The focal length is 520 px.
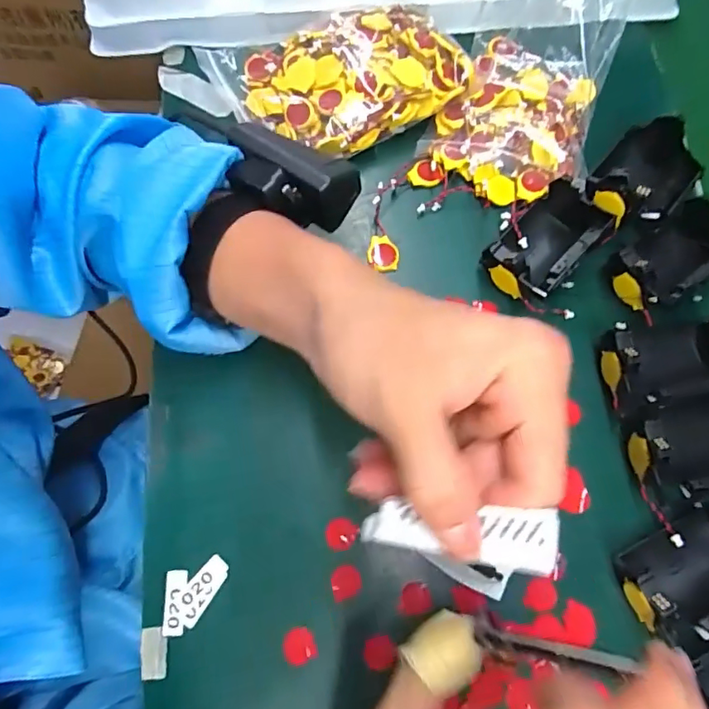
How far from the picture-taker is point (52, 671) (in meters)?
0.260

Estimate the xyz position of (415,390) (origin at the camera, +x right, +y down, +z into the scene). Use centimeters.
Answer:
(1.9, 1.1, 16.5)

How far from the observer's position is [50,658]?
259 millimetres

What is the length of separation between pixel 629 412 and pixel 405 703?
0.193 m

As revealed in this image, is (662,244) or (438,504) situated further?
(662,244)

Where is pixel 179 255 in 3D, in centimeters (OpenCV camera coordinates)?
(-8.0, -4.6, 24.5)

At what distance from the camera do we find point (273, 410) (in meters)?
0.312

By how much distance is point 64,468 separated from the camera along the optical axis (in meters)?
0.450

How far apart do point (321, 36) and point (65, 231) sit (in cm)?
20.0

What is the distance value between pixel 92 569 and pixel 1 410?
0.190 m

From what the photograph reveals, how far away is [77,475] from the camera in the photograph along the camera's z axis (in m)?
0.453

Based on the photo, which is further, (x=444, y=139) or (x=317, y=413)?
(x=444, y=139)

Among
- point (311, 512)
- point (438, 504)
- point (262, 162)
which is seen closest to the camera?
point (438, 504)

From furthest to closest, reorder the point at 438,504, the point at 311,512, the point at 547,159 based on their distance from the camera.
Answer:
the point at 547,159
the point at 311,512
the point at 438,504

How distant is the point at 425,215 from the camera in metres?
0.341

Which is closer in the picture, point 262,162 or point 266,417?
point 262,162

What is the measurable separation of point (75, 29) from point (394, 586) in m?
0.846

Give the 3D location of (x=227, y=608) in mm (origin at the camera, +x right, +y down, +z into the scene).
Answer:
(-65, 130, 277)

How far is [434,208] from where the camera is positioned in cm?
33.8

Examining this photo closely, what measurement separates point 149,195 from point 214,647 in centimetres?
22.7

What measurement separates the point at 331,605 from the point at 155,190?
0.225 metres

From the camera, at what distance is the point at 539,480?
0.165 m

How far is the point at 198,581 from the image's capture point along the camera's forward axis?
0.281 meters
